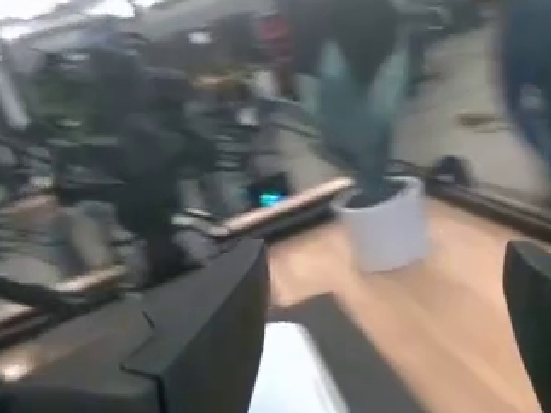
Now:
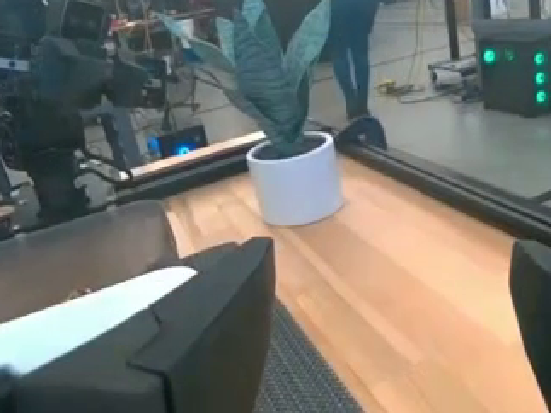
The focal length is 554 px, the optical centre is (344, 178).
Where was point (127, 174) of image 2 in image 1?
[225, 229]
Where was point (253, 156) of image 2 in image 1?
[341, 205]
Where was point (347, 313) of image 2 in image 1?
[446, 359]
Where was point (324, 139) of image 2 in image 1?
[410, 183]
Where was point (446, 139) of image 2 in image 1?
[535, 167]
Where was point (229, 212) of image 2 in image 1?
[323, 261]
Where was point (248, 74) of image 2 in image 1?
[331, 126]
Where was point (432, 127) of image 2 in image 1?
[520, 155]
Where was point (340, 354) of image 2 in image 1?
[443, 402]
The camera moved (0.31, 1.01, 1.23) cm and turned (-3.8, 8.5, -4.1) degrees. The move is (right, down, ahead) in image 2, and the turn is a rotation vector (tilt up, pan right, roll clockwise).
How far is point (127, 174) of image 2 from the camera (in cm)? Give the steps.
Same point in image 1: (225, 229)
Lens distortion: small
Without the rotation = (225, 229) rotated by (3.8, -8.5, 4.1) degrees = (134, 182)
Parallax in y = 182 - 174 = 8 px, too small to triangulate
Estimated depth ~ 79.5 cm
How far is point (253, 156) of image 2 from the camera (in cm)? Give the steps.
Same point in image 1: (341, 205)
Lens distortion: small
Without the rotation = (341, 205) rotated by (3.8, -8.5, 4.1) degrees = (258, 165)
Parallax in y = 165 - 156 = 9 px, too small to triangulate
Estimated depth ~ 61.6 cm
